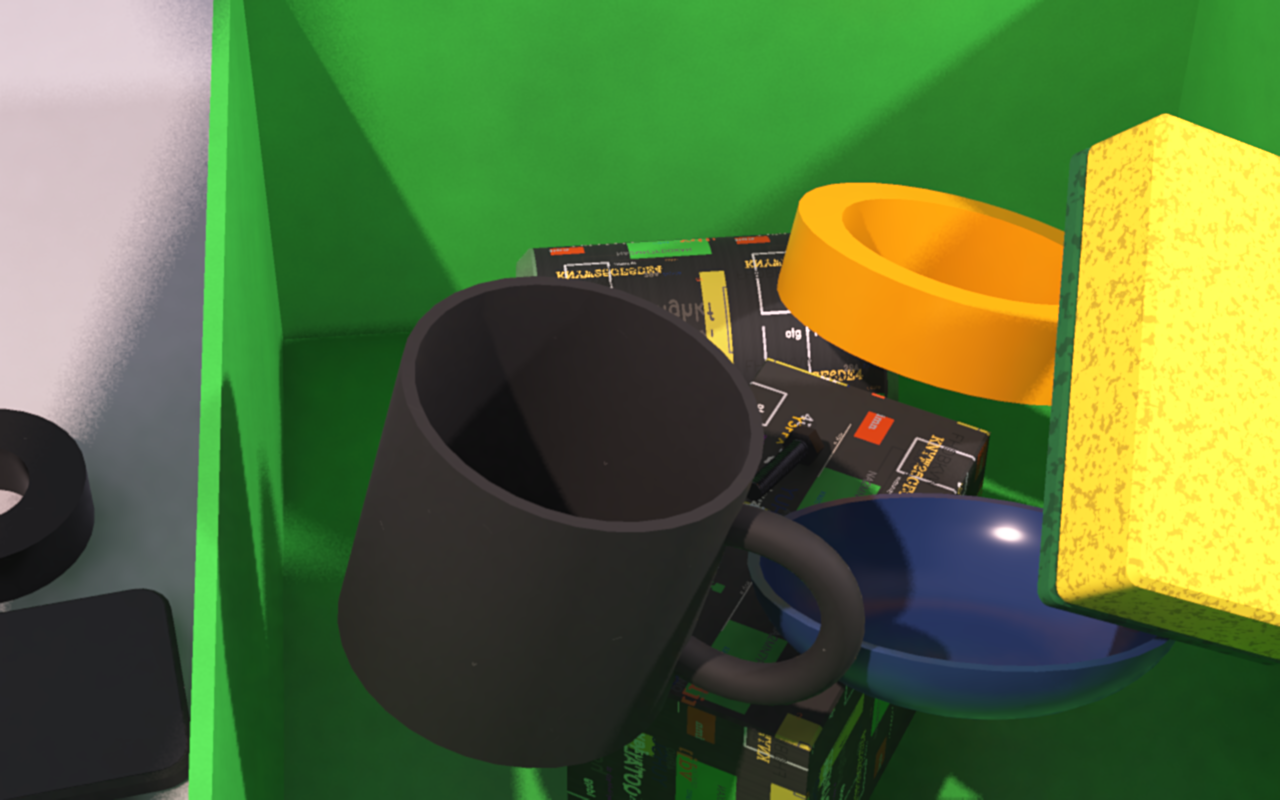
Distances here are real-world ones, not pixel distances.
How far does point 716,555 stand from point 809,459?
0.13 metres

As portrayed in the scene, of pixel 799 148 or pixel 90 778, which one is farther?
pixel 799 148

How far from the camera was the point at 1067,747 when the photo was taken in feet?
2.43

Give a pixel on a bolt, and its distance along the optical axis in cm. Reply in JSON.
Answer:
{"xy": [786, 460], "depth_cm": 69.5}

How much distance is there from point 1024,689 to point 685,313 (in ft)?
0.70

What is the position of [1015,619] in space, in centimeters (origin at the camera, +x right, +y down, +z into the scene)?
(9.6, 5.6, 66.6)

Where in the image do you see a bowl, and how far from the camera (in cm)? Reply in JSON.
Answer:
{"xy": [955, 609], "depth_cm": 67.1}

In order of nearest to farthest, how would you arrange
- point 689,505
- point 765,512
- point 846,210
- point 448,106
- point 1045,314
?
point 765,512
point 689,505
point 1045,314
point 846,210
point 448,106

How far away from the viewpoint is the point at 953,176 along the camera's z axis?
843mm

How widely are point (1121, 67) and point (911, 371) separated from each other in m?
0.18

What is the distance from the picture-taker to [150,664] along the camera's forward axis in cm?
75.4

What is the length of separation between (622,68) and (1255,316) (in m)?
0.26

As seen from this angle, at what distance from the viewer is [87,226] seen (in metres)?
0.91

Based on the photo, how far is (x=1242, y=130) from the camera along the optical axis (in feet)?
2.53

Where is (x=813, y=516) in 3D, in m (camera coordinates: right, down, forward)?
(0.045, 0.030, 0.670)

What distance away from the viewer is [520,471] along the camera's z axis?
644 mm

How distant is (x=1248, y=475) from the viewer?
1.925 ft

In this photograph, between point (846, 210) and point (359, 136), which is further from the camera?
point (359, 136)

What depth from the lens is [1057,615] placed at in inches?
26.17
